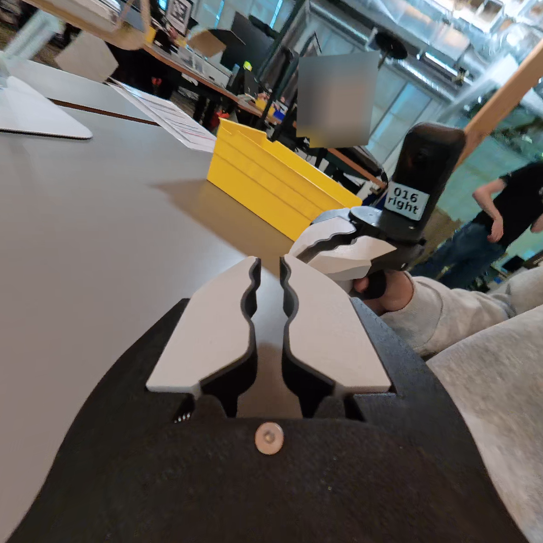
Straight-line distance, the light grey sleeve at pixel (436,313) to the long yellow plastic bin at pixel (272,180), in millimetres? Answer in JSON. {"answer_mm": 303}
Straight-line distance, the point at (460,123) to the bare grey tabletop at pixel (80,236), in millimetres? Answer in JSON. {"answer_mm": 6303}
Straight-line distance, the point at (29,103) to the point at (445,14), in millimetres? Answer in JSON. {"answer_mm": 5073}
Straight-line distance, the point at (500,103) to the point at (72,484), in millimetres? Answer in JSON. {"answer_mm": 3227}
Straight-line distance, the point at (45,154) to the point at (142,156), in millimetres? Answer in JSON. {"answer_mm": 138}
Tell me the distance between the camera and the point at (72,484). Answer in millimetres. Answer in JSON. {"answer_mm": 47}
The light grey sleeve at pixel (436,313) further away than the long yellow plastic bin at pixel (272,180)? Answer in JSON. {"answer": false}
